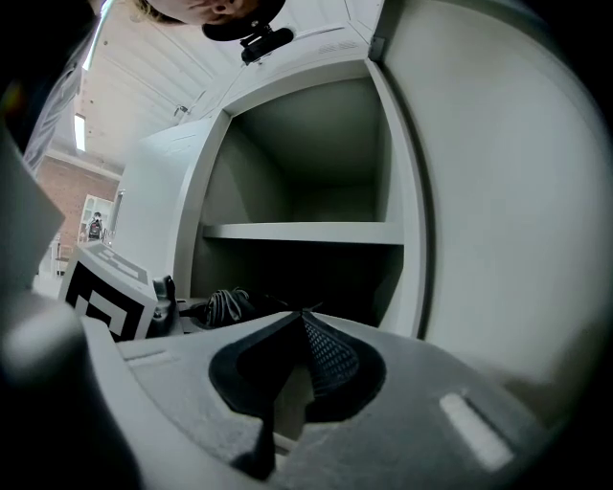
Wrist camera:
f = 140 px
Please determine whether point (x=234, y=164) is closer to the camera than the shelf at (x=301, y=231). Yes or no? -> No.
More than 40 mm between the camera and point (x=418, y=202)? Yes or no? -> Yes.
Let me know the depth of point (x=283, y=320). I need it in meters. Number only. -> 0.093
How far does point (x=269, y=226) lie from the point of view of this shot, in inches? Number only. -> 6.7
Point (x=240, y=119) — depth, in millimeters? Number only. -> 224
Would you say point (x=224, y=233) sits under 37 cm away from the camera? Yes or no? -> Yes.
